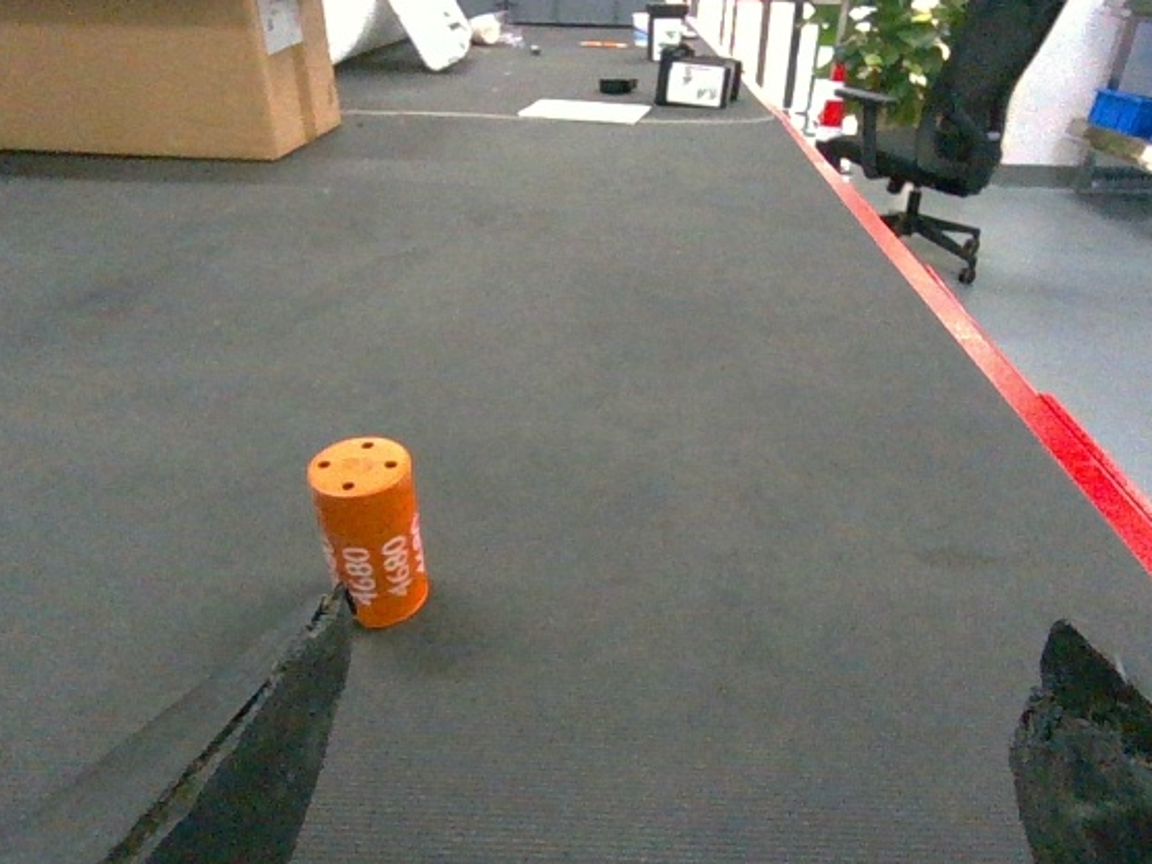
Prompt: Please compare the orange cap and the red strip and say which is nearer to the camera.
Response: Looks like the orange cap.

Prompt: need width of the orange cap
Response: I'd put it at 4.4 cm.

